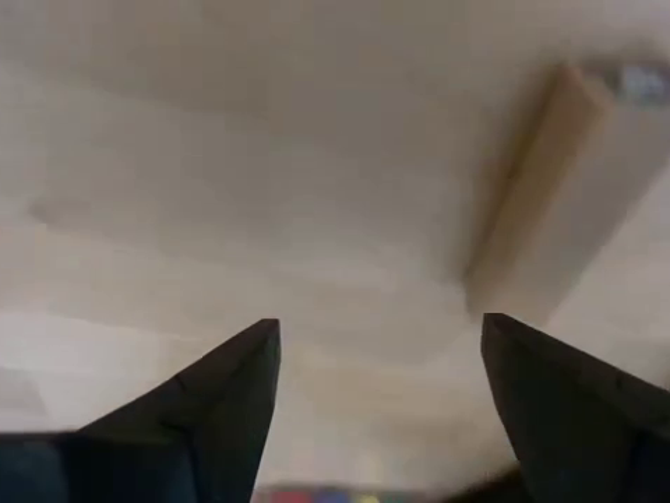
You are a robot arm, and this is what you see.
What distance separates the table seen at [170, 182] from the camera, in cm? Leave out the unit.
10.9
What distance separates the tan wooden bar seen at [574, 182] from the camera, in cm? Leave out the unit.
9.6
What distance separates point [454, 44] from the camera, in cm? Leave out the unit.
8.4
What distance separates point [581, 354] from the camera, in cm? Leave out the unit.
8.1
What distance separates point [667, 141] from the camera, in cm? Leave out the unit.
9.2
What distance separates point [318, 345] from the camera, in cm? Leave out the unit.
17.3
